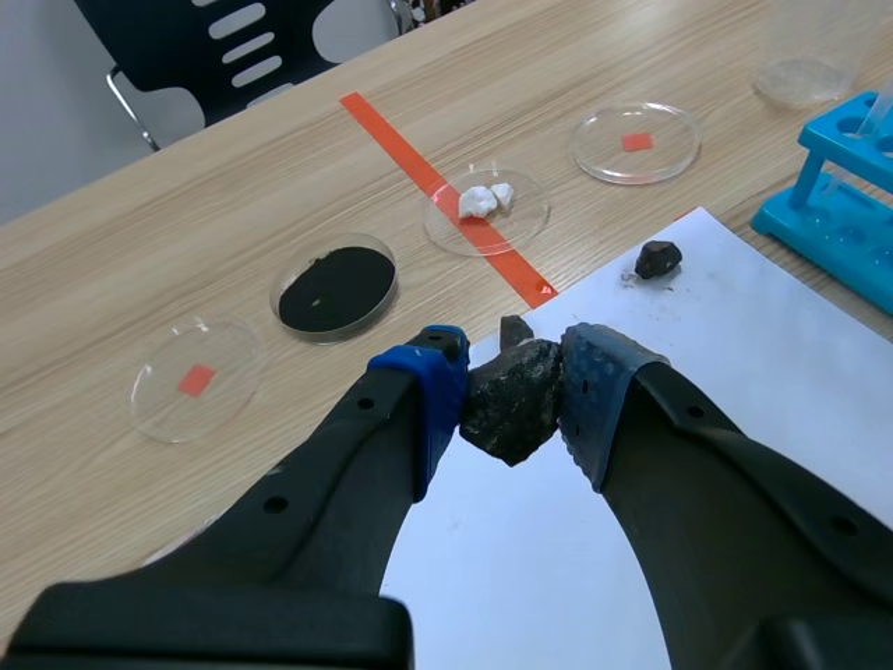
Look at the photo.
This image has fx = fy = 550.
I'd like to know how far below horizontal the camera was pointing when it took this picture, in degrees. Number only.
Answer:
53
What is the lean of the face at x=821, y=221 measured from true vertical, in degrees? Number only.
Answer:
88
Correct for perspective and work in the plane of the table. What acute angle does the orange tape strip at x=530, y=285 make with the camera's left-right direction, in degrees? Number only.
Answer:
60
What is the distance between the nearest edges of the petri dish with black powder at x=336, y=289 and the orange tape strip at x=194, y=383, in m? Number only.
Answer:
0.055
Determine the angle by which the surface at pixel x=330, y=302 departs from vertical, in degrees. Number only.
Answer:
88
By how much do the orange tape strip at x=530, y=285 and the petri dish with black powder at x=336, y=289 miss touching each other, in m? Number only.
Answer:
0.051
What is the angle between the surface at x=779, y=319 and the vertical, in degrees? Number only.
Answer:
90
